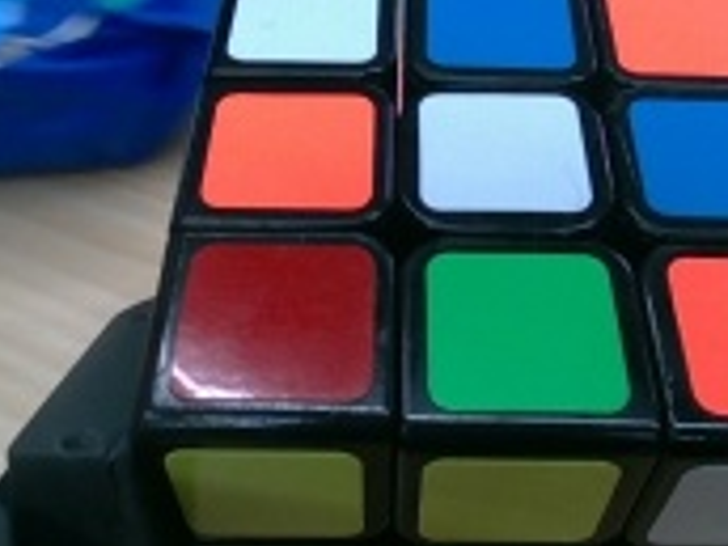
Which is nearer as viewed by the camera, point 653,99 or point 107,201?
point 653,99

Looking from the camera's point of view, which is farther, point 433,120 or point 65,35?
point 65,35

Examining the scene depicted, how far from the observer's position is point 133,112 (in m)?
0.205

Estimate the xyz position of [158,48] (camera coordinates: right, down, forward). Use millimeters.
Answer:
(-44, -49, 203)

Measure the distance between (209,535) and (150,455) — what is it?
0.012 meters

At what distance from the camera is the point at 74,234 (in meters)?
0.207

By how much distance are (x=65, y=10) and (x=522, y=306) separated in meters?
0.186

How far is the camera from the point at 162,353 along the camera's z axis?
7.1 cm

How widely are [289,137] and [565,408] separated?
3.5cm

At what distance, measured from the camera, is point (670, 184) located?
8.0 centimetres

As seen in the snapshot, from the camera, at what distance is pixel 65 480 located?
0.068 metres

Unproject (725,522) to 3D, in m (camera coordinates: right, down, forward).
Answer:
(0.030, 0.021, 0.075)

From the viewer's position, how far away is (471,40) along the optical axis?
0.091 metres

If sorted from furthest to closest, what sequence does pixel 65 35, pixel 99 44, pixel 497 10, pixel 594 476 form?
pixel 65 35 → pixel 99 44 → pixel 497 10 → pixel 594 476

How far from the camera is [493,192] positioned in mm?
79

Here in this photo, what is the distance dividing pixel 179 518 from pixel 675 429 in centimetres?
4.1

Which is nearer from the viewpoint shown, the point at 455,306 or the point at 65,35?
the point at 455,306

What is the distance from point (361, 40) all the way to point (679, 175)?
0.033 metres

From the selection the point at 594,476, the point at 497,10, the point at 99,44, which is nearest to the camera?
the point at 594,476

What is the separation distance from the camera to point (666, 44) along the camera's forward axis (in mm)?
90

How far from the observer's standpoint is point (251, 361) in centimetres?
7.0

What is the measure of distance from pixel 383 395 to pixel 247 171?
2.5cm

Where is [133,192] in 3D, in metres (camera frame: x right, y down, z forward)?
(-0.054, -0.019, 0.218)
